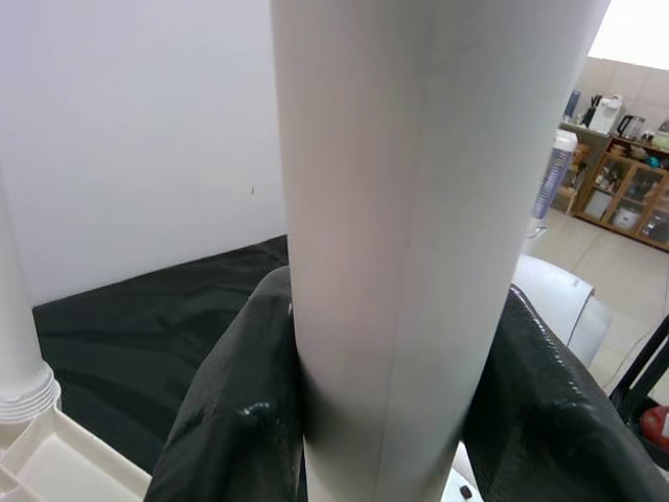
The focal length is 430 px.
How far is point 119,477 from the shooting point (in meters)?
0.361

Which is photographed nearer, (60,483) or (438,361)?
(438,361)

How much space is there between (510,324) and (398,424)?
2.3cm

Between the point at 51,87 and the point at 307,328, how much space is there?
1.757 ft

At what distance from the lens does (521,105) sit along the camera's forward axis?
0.055 m

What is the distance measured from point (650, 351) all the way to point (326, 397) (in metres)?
1.266

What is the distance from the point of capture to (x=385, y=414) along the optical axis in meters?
0.062

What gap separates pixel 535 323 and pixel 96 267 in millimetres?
631

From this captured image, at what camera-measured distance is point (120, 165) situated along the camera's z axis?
21.58 inches

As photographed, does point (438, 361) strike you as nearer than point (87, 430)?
Yes

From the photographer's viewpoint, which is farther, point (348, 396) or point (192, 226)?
point (192, 226)

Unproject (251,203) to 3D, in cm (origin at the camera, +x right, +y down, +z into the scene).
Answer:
(-15.4, -8.0, 75.1)

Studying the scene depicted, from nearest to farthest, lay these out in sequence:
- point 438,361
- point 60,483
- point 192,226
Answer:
point 438,361, point 60,483, point 192,226

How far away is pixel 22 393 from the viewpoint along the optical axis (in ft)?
1.181

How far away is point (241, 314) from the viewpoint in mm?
72

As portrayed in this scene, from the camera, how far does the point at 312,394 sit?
0.066 m

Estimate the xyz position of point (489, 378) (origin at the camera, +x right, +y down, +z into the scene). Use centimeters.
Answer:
(2.3, 2.0, 6.4)

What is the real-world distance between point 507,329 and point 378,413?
0.077 feet

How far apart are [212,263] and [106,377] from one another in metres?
0.291

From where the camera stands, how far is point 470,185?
2.30 inches

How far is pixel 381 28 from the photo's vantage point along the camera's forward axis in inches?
1.96

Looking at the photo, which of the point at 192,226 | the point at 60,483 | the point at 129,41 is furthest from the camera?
the point at 192,226

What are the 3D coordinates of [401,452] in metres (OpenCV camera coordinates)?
(0.010, 0.031, 0.065)
